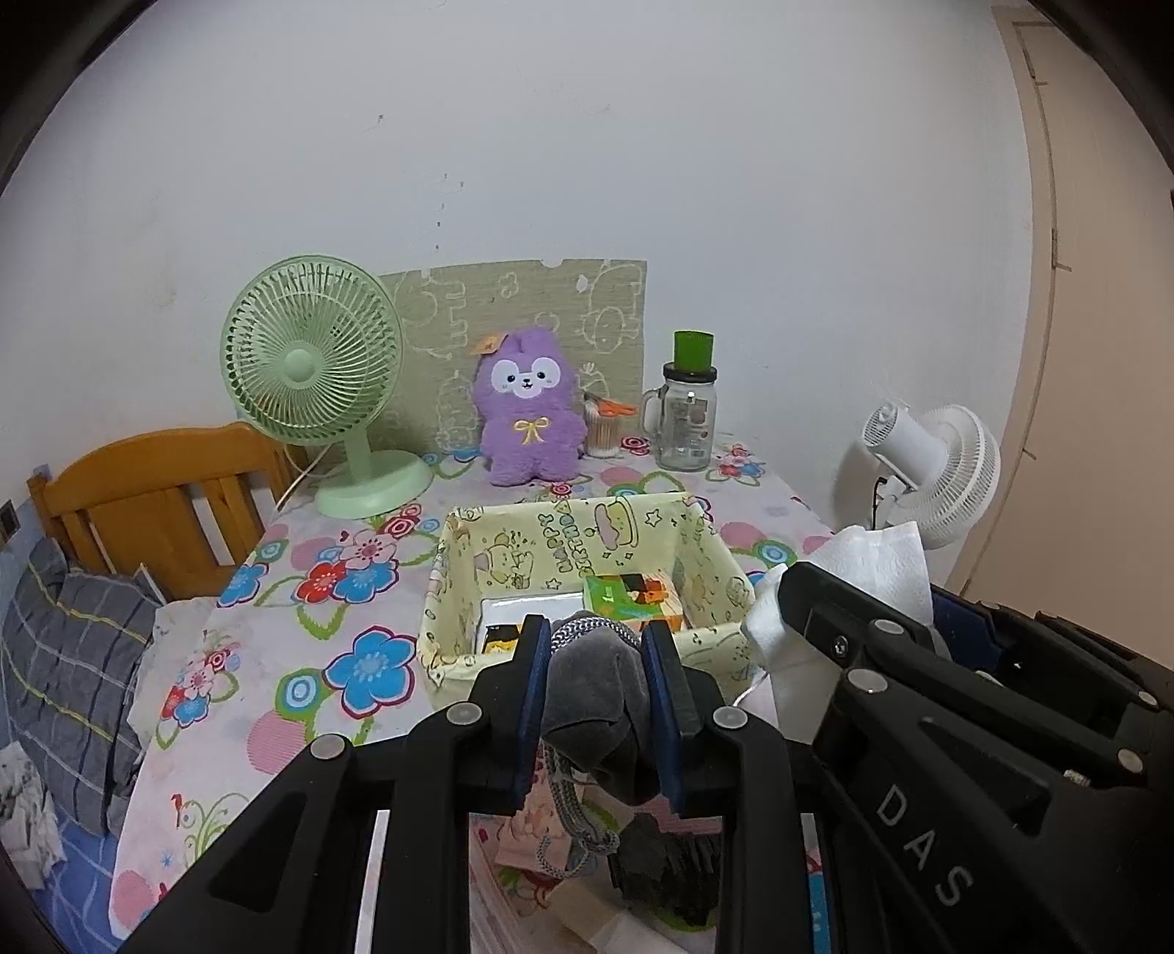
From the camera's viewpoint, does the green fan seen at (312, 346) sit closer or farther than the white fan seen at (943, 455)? closer
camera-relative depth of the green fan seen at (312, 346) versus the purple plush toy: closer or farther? closer
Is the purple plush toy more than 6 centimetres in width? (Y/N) Y
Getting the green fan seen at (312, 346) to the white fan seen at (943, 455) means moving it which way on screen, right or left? right
